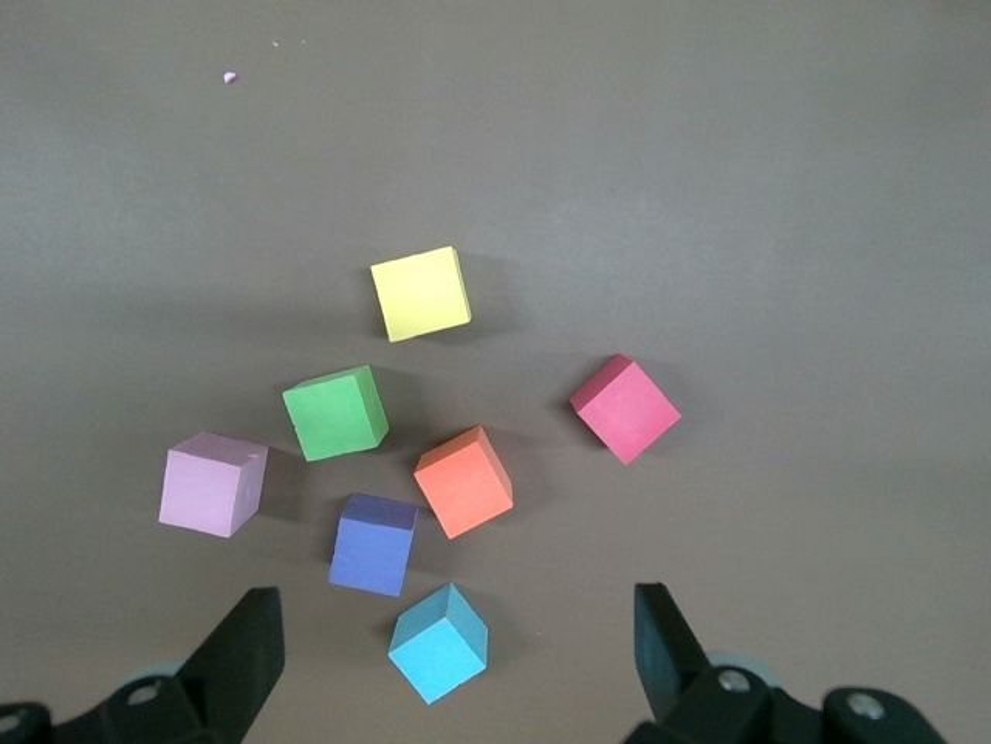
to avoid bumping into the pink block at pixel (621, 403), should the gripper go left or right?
left
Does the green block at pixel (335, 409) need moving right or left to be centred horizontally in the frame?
right
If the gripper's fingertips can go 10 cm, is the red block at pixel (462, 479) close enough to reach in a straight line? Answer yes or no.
No
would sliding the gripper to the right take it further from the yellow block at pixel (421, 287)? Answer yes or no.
Yes
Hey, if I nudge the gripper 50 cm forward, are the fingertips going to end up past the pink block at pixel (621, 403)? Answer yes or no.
Yes
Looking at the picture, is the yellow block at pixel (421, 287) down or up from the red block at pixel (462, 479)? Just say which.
up
